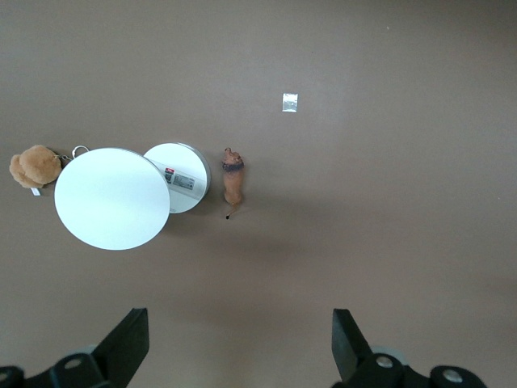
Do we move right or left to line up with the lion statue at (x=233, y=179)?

Left

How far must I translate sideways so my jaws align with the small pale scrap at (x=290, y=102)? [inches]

Right by 2.3 in

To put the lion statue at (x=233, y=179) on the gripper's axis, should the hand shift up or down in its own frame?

Up

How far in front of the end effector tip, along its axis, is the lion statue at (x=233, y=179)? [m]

Approx. 0.344 m

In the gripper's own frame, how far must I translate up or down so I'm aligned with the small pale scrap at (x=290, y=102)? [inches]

Up by 7.5 in

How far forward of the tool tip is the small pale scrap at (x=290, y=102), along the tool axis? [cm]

Approx. 38.0 cm

